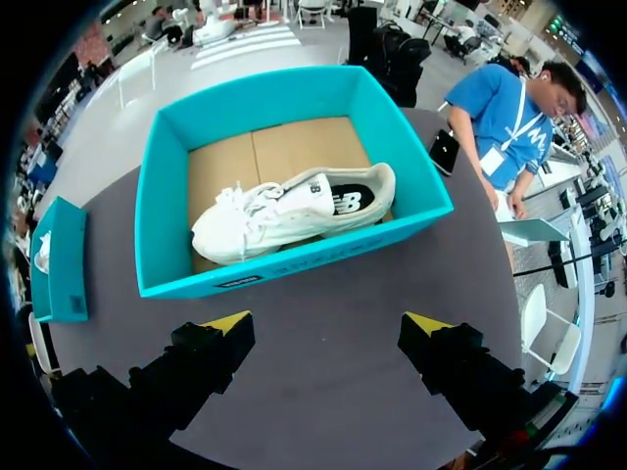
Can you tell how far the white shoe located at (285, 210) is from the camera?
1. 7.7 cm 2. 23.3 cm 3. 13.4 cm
2
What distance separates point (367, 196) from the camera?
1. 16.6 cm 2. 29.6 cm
2
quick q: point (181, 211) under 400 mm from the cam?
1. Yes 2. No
1
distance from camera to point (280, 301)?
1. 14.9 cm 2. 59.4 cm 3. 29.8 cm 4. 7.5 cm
3
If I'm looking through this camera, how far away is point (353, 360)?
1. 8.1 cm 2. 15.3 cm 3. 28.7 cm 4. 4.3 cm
3
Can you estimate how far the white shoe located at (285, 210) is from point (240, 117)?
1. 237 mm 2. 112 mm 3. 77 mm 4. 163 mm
1
